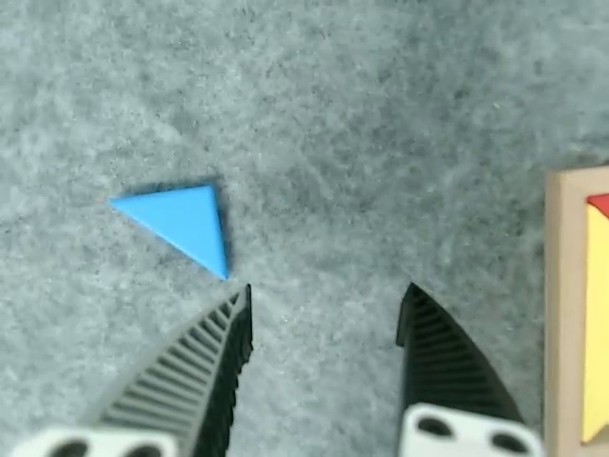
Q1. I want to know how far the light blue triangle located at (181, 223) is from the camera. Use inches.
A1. 5.7

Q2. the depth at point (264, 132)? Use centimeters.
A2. 14.4

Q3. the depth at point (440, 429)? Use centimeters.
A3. 7.5

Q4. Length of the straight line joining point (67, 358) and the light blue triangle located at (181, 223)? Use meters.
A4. 0.070

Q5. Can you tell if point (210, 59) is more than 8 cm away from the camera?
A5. yep

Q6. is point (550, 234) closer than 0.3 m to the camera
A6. yep

